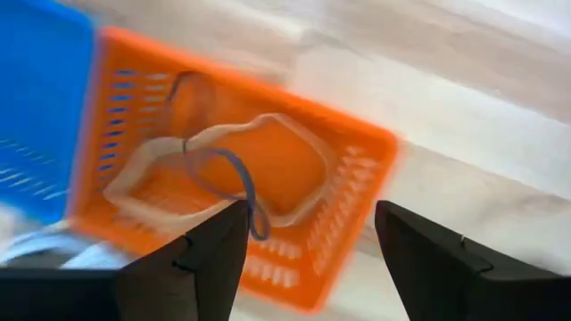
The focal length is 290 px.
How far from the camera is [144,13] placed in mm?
184

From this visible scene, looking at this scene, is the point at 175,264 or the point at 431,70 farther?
the point at 431,70

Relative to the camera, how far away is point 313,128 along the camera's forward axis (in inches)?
7.44

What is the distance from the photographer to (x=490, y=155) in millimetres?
191

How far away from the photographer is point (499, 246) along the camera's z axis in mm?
208

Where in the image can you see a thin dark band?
(234, 182)

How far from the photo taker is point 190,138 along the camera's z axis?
0.199m

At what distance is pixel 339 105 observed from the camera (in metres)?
0.190

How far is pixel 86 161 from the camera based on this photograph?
0.154m

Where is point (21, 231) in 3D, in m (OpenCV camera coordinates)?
(-0.196, 0.051, 0.213)

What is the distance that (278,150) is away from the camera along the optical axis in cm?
19.8

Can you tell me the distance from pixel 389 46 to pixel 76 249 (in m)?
0.232

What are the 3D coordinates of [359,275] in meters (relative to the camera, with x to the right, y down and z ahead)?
(0.056, 0.087, 0.223)

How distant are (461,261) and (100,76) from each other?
0.164m

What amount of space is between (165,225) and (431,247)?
6.13 inches

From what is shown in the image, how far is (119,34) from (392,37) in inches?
5.88

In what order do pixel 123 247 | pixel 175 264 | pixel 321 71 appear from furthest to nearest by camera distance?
pixel 321 71 → pixel 123 247 → pixel 175 264

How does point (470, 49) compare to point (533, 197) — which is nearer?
point (470, 49)
